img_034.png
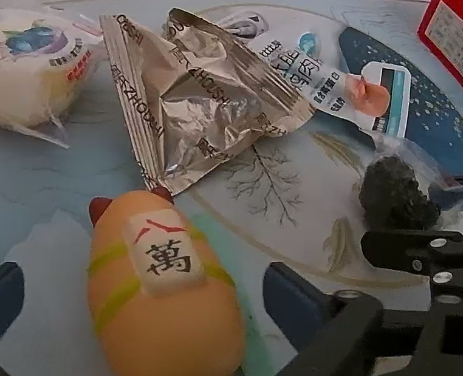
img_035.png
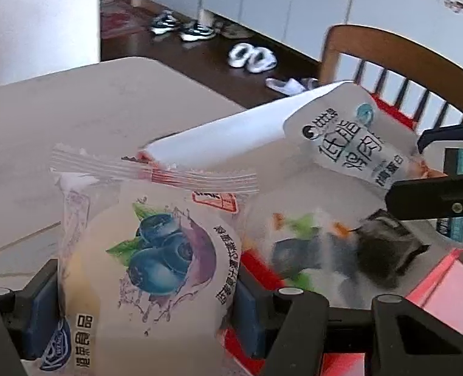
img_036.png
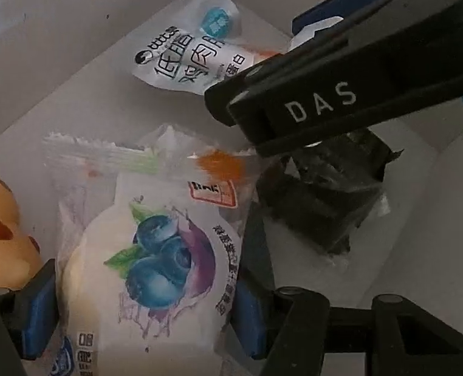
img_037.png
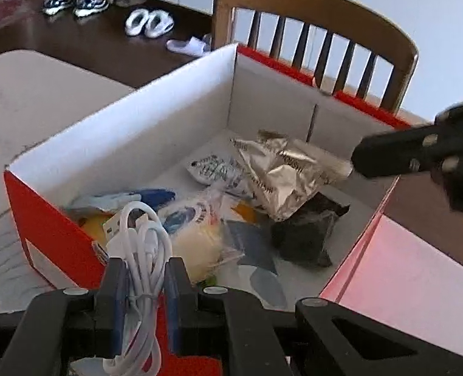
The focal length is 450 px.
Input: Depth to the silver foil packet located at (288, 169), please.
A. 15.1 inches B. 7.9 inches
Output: A.
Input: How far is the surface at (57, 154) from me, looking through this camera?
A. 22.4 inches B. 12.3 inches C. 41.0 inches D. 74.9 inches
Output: B.
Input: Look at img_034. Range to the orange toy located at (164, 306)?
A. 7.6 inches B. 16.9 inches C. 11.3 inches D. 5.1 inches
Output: D.
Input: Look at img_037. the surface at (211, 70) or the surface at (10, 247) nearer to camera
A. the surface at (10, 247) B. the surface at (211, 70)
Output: A.
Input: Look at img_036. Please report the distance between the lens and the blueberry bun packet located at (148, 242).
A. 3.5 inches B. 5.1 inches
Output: B.
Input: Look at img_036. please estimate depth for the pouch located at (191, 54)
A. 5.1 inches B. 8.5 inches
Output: B.
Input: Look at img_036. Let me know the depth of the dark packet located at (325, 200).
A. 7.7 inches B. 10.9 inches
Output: A.
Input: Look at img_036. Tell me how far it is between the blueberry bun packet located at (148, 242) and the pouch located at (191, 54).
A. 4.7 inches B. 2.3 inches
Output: A.
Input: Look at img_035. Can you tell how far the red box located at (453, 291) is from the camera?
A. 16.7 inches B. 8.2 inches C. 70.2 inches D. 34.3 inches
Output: A.
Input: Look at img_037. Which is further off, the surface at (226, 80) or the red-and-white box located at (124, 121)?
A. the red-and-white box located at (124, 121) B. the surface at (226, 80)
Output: B.
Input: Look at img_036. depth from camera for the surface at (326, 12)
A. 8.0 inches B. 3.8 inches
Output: A.
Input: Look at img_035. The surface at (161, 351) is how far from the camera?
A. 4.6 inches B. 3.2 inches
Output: A.
